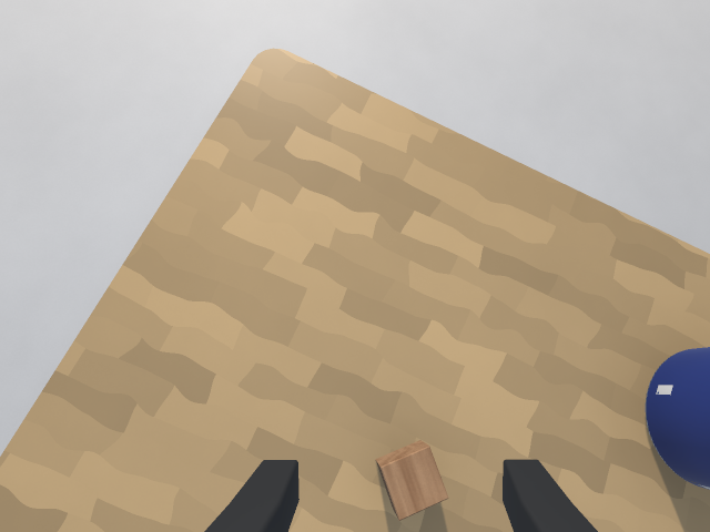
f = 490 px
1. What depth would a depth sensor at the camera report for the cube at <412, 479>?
21.9 cm
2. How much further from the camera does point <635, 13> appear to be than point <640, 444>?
6.7 cm
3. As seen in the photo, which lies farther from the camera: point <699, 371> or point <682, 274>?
Point <682, 274>
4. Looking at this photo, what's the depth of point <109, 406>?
24.4 cm
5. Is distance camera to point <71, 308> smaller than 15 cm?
No
